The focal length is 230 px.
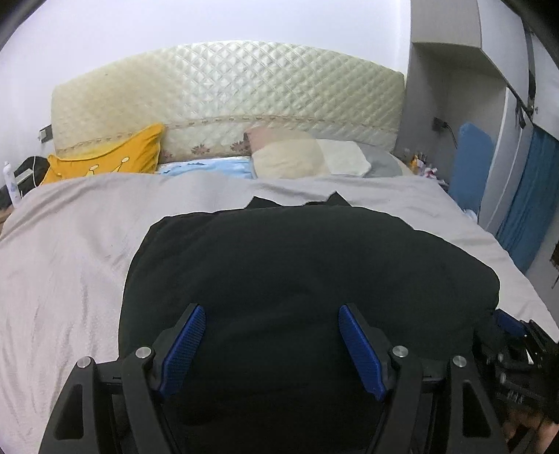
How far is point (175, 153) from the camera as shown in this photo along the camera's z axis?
84.3 centimetres

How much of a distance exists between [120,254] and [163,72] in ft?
2.522

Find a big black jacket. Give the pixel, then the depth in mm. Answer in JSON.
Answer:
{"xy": [313, 283], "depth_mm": 126}

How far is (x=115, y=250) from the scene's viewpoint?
0.334 m

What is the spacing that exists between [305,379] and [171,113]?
966 mm

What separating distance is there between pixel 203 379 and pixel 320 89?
102.4 cm

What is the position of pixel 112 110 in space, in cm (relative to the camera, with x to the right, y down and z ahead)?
(-68.8, -51.3, 65.2)

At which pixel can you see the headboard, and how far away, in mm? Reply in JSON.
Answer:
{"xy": [228, 85], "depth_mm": 764}

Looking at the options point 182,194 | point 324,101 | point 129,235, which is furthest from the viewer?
point 324,101

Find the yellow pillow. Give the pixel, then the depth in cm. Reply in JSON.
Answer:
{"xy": [111, 155], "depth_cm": 63.6}

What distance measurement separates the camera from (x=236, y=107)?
81.8cm

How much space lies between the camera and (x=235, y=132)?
0.865 meters

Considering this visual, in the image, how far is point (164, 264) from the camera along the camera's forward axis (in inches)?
5.31

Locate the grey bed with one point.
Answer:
[56,265]

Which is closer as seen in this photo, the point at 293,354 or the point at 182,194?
the point at 293,354

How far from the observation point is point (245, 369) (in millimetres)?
93

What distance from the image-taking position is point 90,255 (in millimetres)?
313

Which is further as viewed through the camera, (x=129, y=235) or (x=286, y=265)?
(x=129, y=235)

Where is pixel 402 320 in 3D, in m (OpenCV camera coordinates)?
(0.074, 0.054, 0.111)

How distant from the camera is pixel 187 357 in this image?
81 mm

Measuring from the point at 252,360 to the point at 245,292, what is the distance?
0.039 meters
